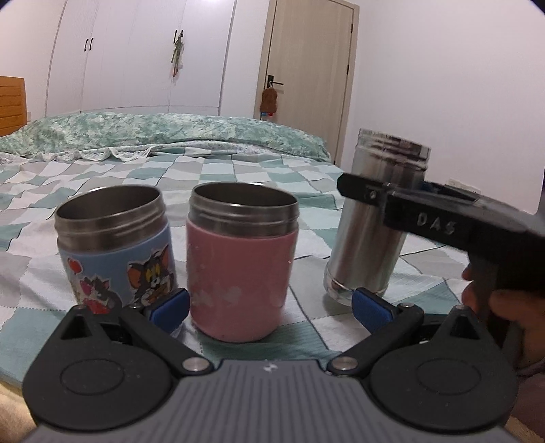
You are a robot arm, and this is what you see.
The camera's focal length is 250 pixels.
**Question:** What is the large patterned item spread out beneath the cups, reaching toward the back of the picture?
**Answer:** It is a checked bedspread.

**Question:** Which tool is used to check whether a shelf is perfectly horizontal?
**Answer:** A spirit level

**Question:** Give me the direct distance from the tall bare steel cup located at column 374, row 218 to the checked bedspread located at column 238, row 170. A rough figure will do.
**Answer:** 63 centimetres

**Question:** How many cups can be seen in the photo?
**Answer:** There are three cups.

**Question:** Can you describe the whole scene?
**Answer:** Metallic cups stand on a pale green, grey and white checked bedspread, with black gripper parts in the foreground. One of the cups is tilted and held by a black gripper arm on the right. White wardrobe doors, a wooden door and a white wall are in the background.

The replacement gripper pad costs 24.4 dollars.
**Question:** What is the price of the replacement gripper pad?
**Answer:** The replacement gripper pad costs 24.4 dollars.

